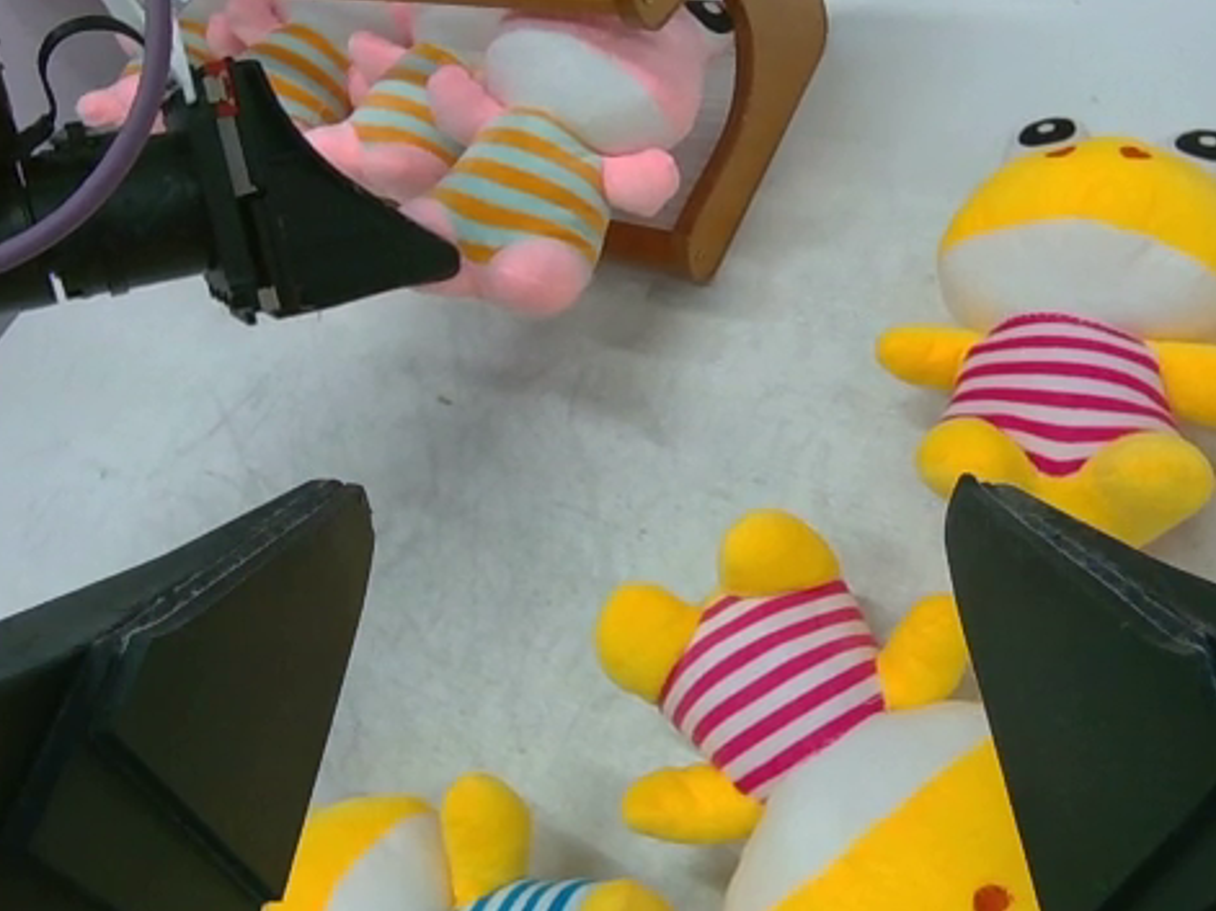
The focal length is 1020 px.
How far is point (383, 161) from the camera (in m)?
0.53
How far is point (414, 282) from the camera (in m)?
0.44
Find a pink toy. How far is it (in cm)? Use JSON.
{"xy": [574, 112], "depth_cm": 45.3}
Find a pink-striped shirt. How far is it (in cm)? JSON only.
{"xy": [775, 680], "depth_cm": 34.7}
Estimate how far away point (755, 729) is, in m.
0.34
